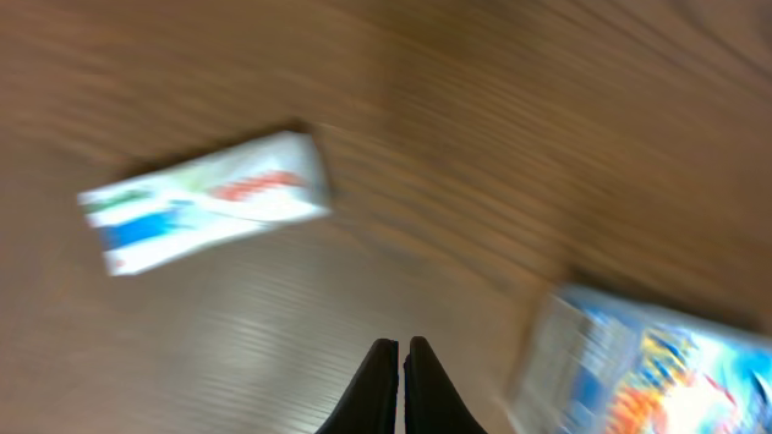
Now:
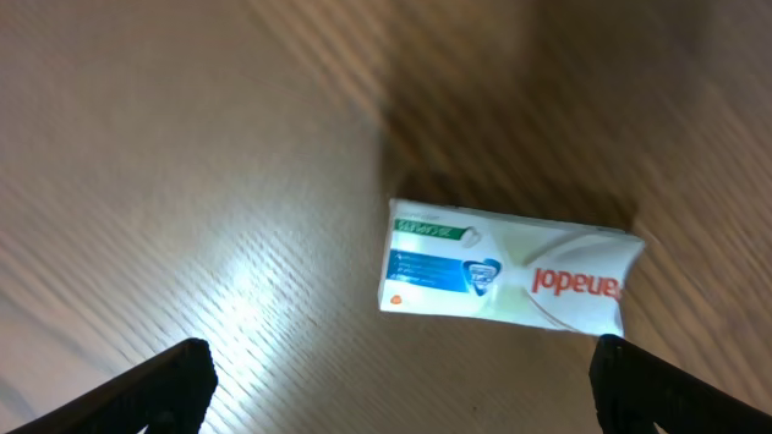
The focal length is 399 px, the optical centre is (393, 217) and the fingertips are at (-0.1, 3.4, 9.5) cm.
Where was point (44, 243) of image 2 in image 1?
out of view
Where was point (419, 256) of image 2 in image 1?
[118, 224]
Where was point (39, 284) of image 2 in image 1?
out of view
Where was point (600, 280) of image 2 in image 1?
[267, 176]
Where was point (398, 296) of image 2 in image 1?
[119, 260]
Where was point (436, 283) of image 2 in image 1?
[136, 236]
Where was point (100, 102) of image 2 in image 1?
out of view
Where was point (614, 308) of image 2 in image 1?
[301, 192]
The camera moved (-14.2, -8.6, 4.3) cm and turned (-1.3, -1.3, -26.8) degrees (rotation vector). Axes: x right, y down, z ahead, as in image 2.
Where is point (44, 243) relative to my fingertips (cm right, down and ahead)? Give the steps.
Match in image 1: out of view, so can't triangulate
Depth: about 19.9 cm
Right of the camera: about -17.7 cm
Down from the camera: about 1.4 cm
From the fingertips = (right, down, depth) - fingertips = (-17.7, 1.4, 19.9) - (-0.1, 3.4, 9.5) = (-17.6, -2.0, 10.4) cm
Between the fingers? no
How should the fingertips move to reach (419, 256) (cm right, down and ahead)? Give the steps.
Match in image 1: (118, 224)
Lens distortion: small
Corrected for the turn = (118, 224) rotated by (1.3, 1.3, 26.8) degrees = (158, 94)
Disparity in x = 158 - 419 = -261 px
Pixels from centre = 158 - 393 = -235 px
Depth = (focal length * move right - pixels from centre * move ahead) / disparity = (399 * (-14.2) - (-235) * 4.3) / (-261) = (-5665.8 - (-1010.5)) / (-261) = -4655.3 / (-261) = 17.8 cm
Right of the camera = (x - centre x) * depth / focal length = (419 - 393) * 17.8 / 399 = 1.2 cm
Down from the camera = (y - centre y) * depth / focal length = (256 - 217) * 17.8 / 399 = 1.7 cm
From the fingertips = (right, down, depth) - fingertips = (1.2, 1.7, 17.8) - (-0.1, 3.4, 9.5) = (1.3, -1.7, 8.3) cm
Between the fingers? no
